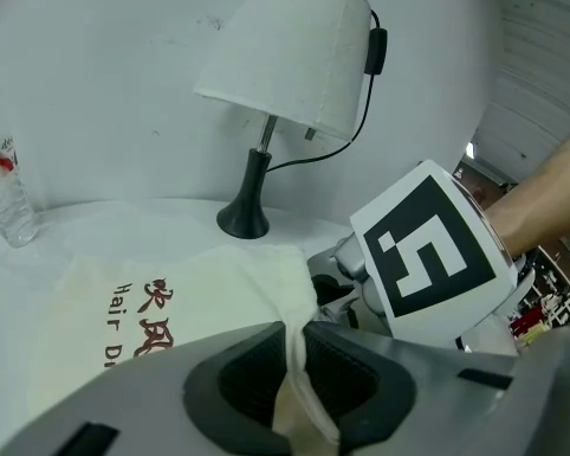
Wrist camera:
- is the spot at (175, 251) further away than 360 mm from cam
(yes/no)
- no
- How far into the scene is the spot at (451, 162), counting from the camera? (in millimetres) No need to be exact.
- 1025 mm
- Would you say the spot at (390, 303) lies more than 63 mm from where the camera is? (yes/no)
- yes
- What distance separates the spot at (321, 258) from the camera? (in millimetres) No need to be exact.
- 171 mm
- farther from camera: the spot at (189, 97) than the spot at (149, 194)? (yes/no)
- no
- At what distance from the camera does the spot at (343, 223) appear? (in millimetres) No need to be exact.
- 714 mm
